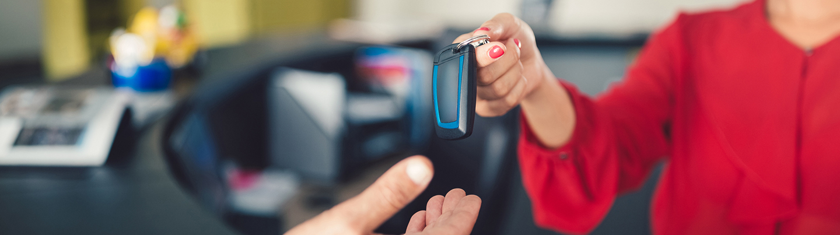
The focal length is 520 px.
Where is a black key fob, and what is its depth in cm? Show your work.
Position in the image: (455, 88)
Edges: (450, 139), (461, 42)
Size in the image = √((461 - 450)² + (139 - 42)²) = 98 px
Real size ≈ 8.3 cm
Depth = focal length × real size / size in the image = 520 × 8.3 / 98 = 44.0 cm
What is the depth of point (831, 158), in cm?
58.6
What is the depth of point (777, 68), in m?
0.64
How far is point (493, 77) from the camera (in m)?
0.47
